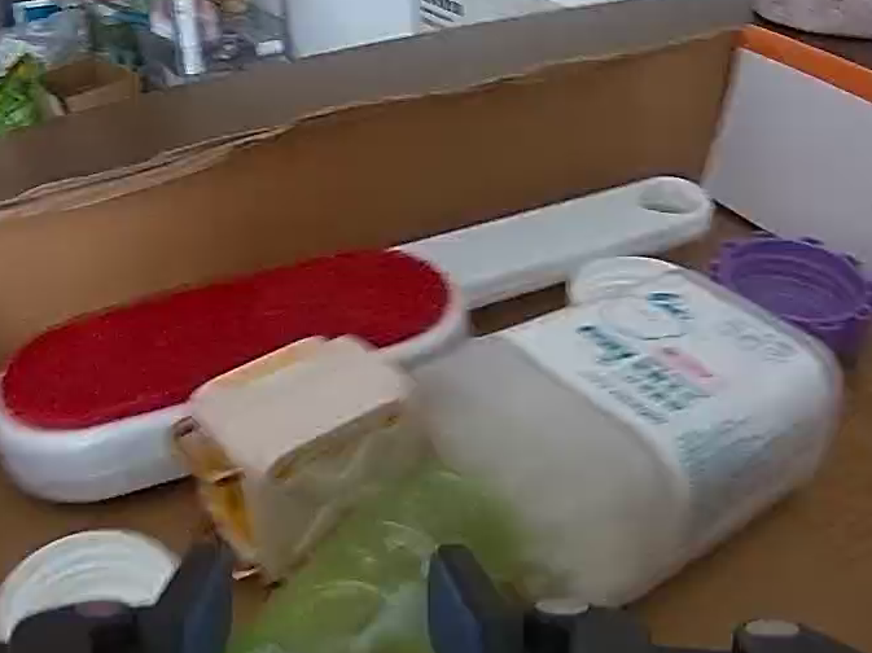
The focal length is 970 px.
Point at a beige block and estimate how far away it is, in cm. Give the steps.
Pixel: (306, 448)
Endpoints: (209, 515), (381, 352)
Apparent size = sqrt((381 - 209)^2 + (515 - 352)^2) = 237 px
Physical size: about 5.2 cm
Distance = focal length * physical size / apparent size = 970 * 5.2 / 237 = 21.3 cm
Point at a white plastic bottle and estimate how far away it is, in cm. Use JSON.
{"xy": [649, 423], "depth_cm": 18.2}
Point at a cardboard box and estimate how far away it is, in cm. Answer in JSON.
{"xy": [286, 189], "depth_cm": 27.4}
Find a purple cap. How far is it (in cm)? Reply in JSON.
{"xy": [798, 286], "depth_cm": 25.9}
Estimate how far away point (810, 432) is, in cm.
19.4
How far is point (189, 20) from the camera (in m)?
1.91
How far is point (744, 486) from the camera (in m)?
0.19
